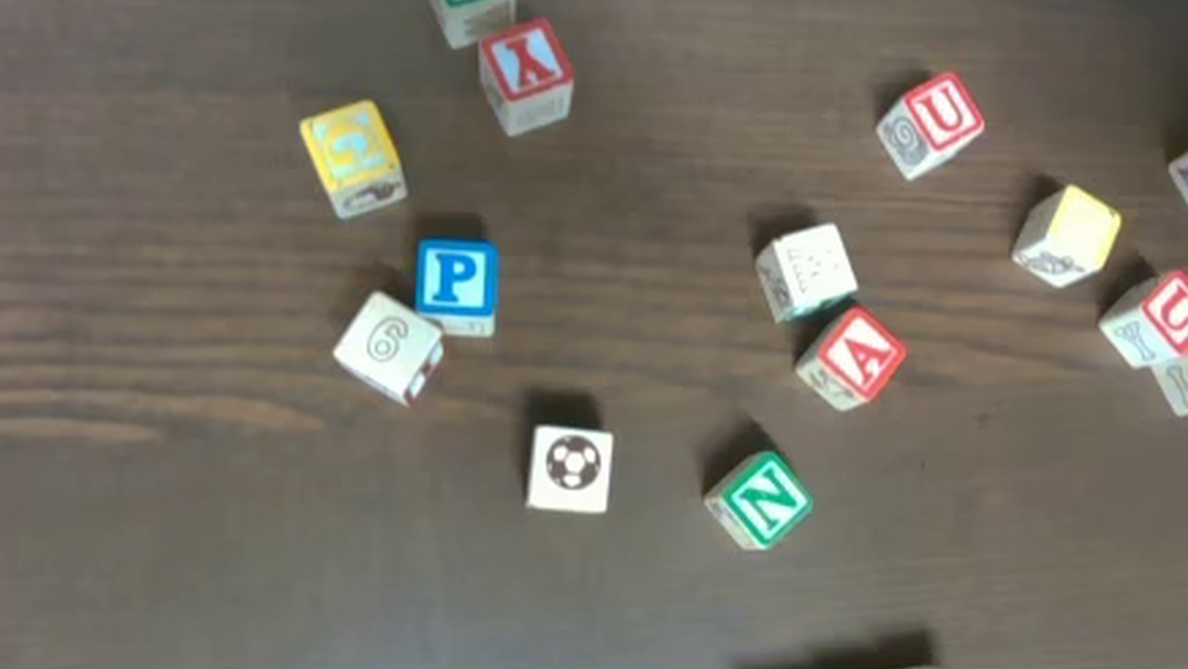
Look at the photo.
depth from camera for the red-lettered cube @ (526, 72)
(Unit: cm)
35.6

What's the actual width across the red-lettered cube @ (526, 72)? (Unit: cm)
3.6

